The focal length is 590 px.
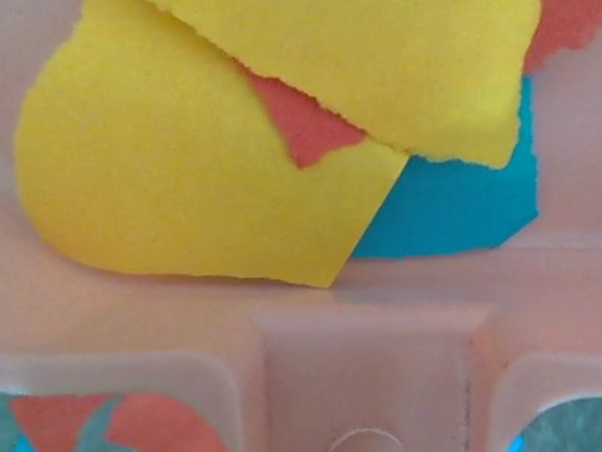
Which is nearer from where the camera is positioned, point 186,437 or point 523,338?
point 523,338

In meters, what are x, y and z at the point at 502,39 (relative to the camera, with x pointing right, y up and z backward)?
(0.025, 0.023, -0.072)

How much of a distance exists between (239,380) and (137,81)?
0.041 metres

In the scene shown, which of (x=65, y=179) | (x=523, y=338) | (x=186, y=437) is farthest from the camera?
(x=186, y=437)

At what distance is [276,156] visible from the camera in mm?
76

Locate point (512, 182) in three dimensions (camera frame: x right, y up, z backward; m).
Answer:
(0.028, 0.006, -0.076)

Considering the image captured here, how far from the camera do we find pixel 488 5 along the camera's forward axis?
2.83 inches

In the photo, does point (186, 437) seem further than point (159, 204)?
Yes

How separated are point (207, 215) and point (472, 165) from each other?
0.035 meters

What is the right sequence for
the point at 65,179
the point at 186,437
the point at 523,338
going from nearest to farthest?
the point at 523,338 < the point at 65,179 < the point at 186,437

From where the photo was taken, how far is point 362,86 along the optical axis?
2.90 inches

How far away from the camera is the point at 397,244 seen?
7.7 centimetres

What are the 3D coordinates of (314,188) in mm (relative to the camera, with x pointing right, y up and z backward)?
(2, 5, -76)

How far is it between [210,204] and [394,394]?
3.4cm

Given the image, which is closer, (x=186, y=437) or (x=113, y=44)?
(x=113, y=44)

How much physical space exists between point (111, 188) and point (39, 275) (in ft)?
0.045

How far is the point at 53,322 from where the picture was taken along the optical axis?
0.065 m

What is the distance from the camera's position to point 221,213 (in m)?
0.077

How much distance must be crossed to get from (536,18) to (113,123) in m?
0.054

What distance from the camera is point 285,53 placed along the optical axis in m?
0.074

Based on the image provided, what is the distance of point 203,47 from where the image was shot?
7.7cm

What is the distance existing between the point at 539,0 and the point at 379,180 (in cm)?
2.9

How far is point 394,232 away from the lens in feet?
0.251
